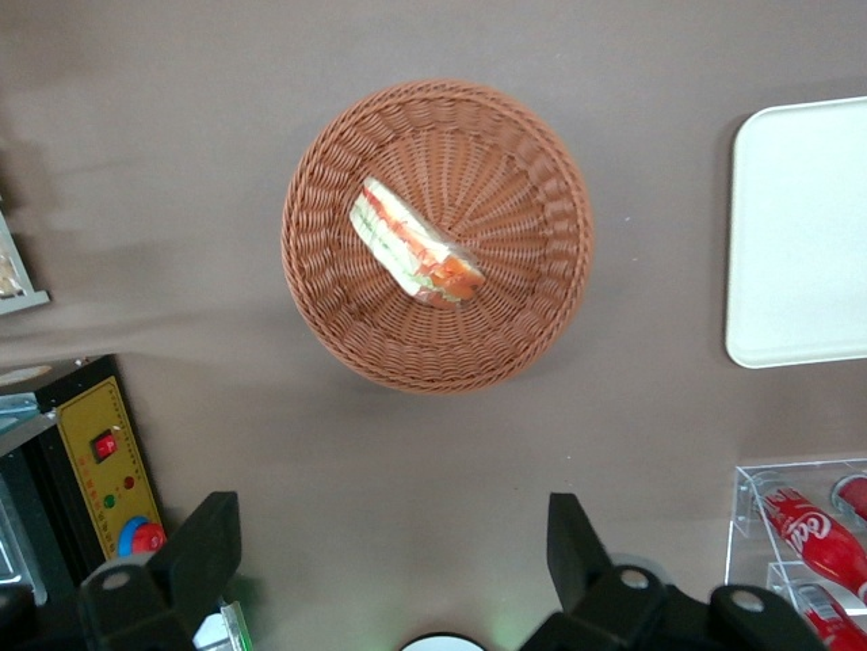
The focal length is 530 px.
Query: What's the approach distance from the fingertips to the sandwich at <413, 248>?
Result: about 285 millimetres
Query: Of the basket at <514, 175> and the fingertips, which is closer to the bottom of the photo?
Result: the fingertips
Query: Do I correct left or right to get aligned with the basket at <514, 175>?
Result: right
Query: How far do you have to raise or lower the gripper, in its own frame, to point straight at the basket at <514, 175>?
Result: 145 millimetres up
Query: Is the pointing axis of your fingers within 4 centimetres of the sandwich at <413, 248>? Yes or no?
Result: no
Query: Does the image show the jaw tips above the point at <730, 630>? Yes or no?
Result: yes
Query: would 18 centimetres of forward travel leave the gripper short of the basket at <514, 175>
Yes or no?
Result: yes
